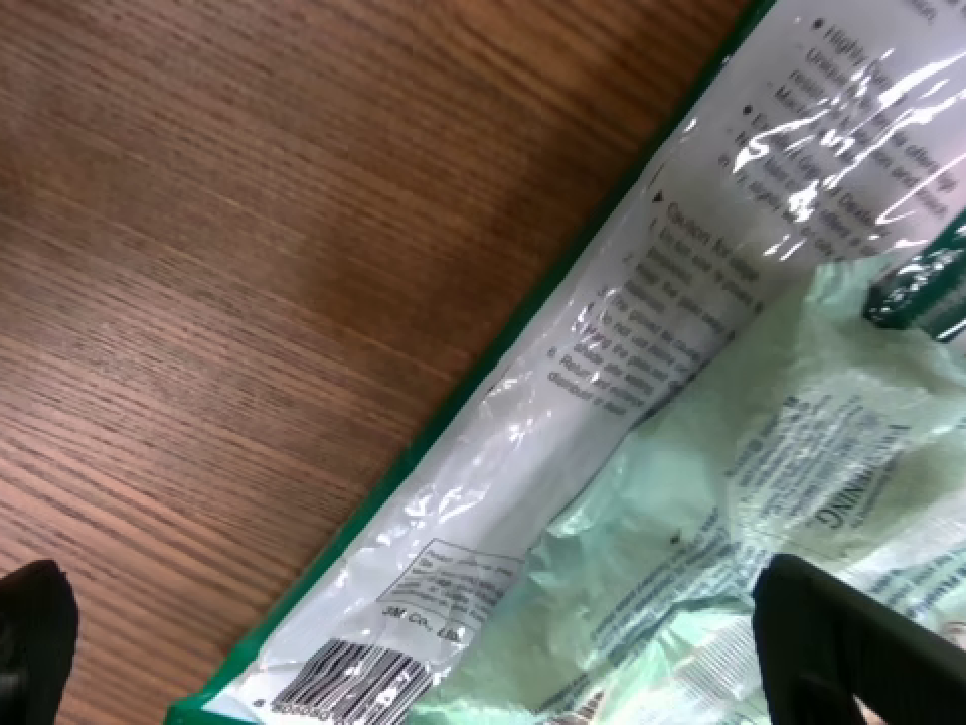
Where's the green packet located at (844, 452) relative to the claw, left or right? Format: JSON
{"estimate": "right"}

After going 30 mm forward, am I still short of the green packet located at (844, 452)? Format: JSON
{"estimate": false}

